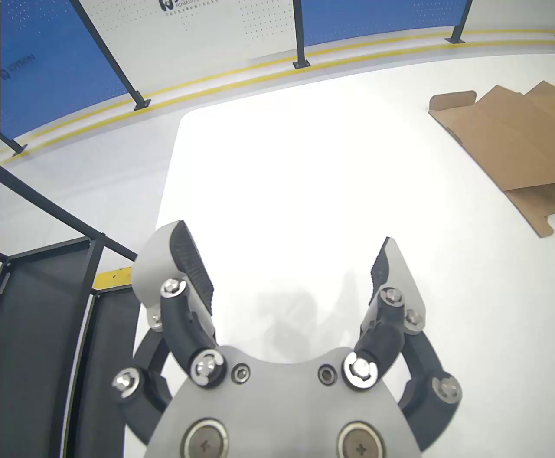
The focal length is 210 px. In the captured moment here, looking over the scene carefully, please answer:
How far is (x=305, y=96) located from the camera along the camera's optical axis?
13.82 inches

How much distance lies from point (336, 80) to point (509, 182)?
0.315m

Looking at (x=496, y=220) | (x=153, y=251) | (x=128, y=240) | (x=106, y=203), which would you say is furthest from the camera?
(x=106, y=203)

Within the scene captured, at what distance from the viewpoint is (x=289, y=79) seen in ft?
5.478

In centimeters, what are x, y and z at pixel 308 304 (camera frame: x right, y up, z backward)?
(2.2, -6.6, -18.1)

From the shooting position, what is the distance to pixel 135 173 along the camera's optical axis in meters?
1.189

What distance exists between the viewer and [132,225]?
0.999 m

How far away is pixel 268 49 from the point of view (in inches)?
64.48

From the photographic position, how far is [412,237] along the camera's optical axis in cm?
19.9

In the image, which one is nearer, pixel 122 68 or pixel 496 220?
pixel 496 220

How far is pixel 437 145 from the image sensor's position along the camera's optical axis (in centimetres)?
25.7

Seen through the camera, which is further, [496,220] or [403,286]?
[496,220]

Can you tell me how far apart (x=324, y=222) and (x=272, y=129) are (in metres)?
0.180

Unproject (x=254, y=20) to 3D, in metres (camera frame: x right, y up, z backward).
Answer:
(-0.218, 1.532, -1.437)

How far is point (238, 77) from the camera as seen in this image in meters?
1.751

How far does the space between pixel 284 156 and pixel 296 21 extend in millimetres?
1943

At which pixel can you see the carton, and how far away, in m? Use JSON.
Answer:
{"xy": [503, 142], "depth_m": 0.212}

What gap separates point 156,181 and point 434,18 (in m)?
2.562
